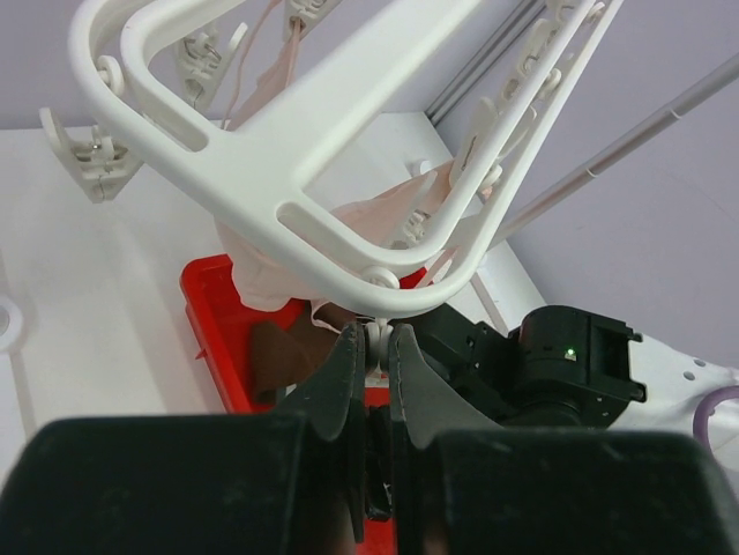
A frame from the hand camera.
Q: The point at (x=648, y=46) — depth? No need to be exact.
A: ~0.65 m.
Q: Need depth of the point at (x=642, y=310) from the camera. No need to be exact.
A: ~0.74 m.
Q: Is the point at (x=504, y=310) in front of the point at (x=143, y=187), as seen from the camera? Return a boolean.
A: False
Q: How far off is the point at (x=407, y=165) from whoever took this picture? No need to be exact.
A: ~0.79 m.
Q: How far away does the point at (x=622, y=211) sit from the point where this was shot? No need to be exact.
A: ~0.73 m.
